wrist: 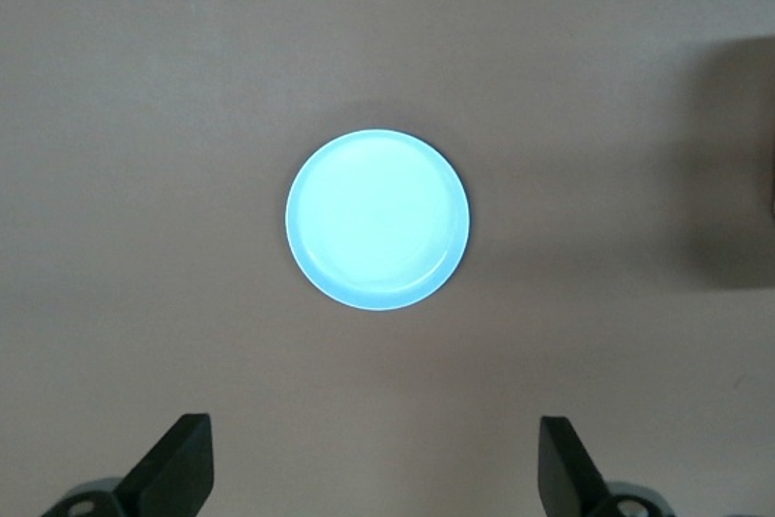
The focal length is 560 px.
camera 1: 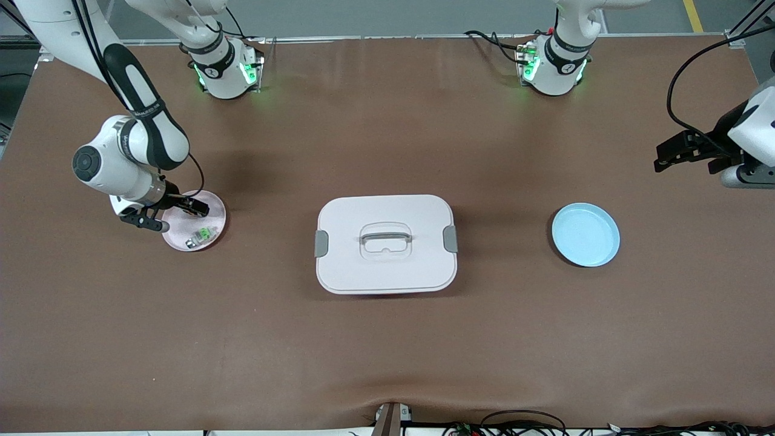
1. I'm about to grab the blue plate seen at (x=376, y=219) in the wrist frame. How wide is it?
around 188 millimetres
